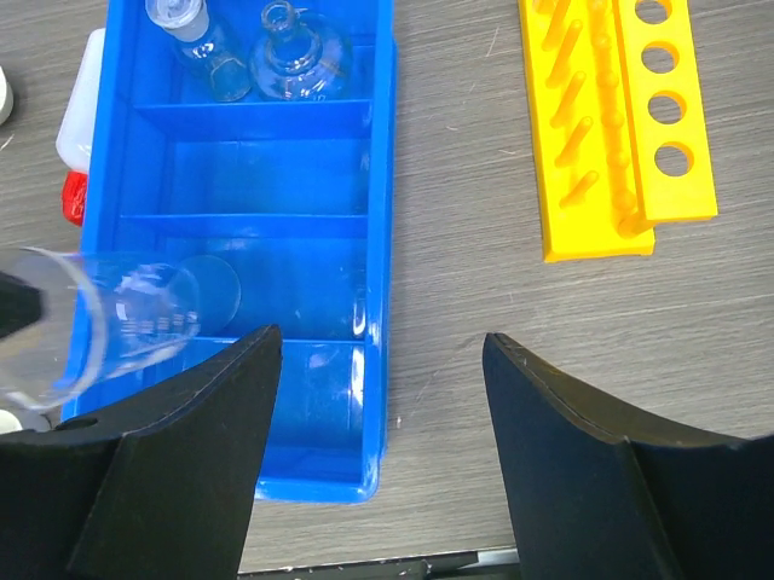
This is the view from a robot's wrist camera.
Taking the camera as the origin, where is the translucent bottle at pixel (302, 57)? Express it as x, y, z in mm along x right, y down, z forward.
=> (-59, -161, 325)
